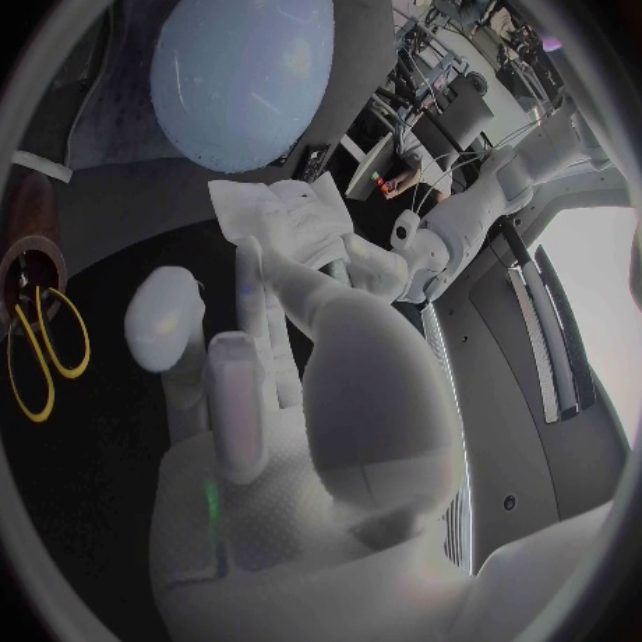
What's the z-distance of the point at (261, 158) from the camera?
14.6 cm

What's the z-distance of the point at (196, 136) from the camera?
9.9 cm

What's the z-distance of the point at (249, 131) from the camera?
11.2 cm

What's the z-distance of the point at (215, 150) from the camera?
11.6 cm

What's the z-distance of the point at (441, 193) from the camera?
136.9 cm

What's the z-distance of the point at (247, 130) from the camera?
11.0 cm

